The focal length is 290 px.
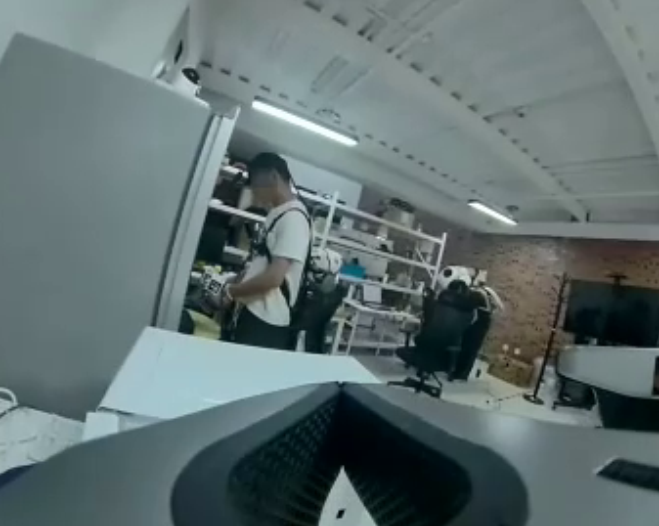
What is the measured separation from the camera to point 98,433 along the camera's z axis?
23.3 centimetres

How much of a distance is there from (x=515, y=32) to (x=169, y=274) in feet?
7.405

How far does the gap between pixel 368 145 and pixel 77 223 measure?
3.751 m

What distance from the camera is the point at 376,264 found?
4463mm

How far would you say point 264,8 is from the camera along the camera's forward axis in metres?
1.632

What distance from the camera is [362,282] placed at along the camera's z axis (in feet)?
11.861

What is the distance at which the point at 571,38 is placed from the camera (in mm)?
1182

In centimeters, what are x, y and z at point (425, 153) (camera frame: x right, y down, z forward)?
(128.2, -145.8, 365.7)

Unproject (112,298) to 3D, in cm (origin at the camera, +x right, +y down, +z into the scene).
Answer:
(-46.4, 8.4, 56.2)

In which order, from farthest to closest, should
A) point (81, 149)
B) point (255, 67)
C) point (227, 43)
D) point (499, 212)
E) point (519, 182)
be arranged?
point (499, 212)
point (519, 182)
point (255, 67)
point (227, 43)
point (81, 149)

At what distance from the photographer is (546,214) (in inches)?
163.72

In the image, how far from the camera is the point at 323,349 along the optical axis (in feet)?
7.203

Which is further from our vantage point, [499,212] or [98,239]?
[499,212]

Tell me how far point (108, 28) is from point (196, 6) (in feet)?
1.732

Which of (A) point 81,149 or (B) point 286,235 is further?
(B) point 286,235

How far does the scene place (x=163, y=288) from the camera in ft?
2.019

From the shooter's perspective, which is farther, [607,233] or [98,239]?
[607,233]

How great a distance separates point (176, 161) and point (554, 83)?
99.67 inches

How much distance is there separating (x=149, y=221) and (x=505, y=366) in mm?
4966

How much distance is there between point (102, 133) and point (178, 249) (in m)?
0.293

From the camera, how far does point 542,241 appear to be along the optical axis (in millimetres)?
4261

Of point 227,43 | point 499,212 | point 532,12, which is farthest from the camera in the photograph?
point 499,212

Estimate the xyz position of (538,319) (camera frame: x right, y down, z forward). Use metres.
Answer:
(3.318, 0.976, 4.111)
